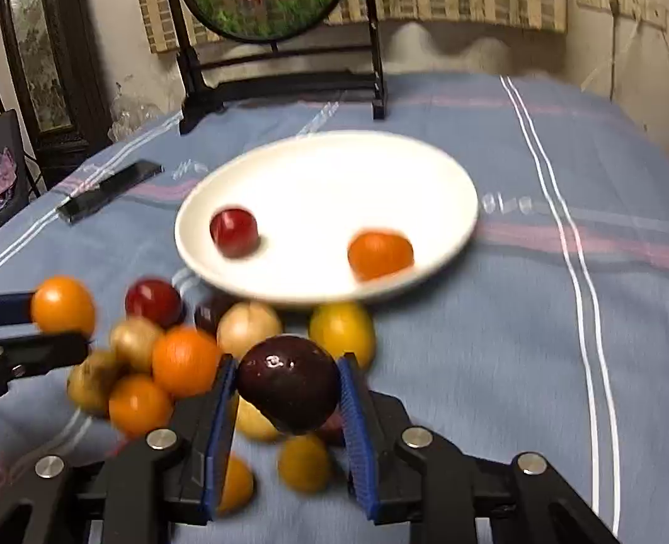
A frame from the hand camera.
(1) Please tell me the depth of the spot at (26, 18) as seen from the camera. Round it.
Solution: approx. 1.05 meters
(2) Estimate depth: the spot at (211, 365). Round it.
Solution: approx. 0.20 meters
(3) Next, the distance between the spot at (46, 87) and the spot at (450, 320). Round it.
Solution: approx. 1.94 meters
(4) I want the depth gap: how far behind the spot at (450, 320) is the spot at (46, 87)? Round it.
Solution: approx. 1.03 meters
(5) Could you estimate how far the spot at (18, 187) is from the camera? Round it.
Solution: approx. 1.50 meters
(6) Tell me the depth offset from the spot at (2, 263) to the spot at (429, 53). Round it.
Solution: approx. 0.70 meters
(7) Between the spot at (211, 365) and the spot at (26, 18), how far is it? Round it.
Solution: approx. 1.98 meters
